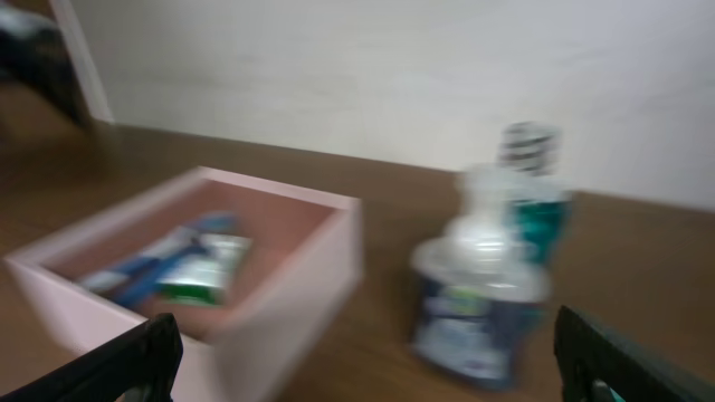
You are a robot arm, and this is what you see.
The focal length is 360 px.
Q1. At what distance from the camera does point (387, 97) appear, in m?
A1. It's about 0.616 metres away.

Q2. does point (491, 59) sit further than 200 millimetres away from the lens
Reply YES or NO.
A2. YES.

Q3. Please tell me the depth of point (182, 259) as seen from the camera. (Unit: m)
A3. It's about 0.360 metres away.

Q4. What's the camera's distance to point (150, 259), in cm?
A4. Somewhere near 34.3 centimetres.

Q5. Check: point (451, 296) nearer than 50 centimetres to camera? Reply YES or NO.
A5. YES.

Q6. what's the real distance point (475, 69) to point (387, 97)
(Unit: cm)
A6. approx 14.8 centimetres

